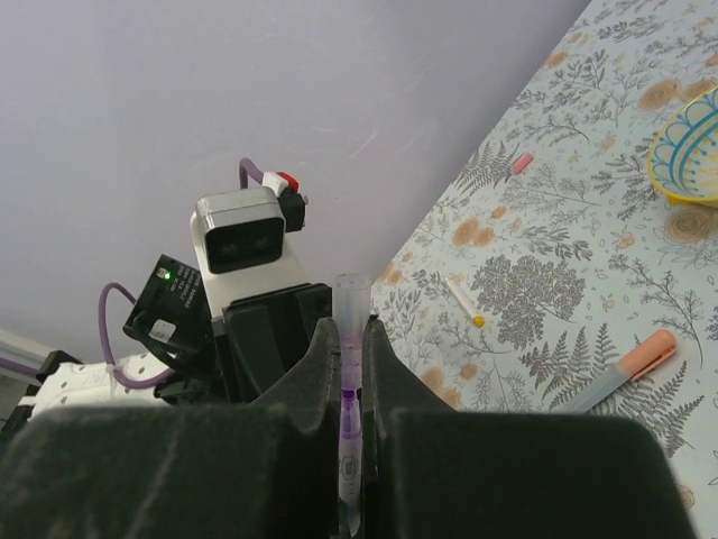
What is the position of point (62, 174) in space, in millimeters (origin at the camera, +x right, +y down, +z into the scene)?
(-403, -135, 592)

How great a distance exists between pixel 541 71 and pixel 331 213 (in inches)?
15.38

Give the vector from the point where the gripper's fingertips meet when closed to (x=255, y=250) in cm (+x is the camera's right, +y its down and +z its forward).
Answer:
(-5.5, -3.2, 9.0)

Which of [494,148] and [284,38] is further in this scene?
[494,148]

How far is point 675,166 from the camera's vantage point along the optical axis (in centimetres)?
37.2

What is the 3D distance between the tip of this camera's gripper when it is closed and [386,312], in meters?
0.53

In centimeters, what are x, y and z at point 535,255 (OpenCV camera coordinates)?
(19.8, -2.1, 49.3)

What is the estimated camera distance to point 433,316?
1.906 feet

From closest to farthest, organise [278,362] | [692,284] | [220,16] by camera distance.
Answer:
[278,362]
[692,284]
[220,16]

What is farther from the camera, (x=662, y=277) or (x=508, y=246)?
(x=508, y=246)

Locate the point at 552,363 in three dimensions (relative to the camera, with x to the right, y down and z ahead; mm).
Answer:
(181, 83, 411)

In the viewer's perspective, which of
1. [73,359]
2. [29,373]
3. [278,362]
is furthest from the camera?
[29,373]

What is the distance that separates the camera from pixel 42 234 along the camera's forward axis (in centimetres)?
61.5

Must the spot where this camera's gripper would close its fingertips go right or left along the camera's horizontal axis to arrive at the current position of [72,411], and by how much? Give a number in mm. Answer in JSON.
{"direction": "left", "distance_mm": 22}

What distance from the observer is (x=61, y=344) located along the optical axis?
688mm

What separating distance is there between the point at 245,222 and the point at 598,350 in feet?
1.07

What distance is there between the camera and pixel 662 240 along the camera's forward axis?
385 millimetres

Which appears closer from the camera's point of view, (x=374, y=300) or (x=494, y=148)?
(x=494, y=148)

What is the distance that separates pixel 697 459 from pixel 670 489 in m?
0.35

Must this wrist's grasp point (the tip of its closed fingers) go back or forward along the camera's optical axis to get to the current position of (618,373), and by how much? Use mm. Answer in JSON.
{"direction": "forward", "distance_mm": 190}

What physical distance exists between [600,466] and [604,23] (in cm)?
75.4

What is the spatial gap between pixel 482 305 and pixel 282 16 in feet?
1.52

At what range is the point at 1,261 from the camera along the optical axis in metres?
0.61

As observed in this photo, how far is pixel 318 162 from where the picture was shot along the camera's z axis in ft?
2.24

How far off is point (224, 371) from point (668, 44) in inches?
23.06

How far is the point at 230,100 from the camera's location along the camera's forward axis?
61.5 centimetres

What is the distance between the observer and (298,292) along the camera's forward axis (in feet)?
0.80
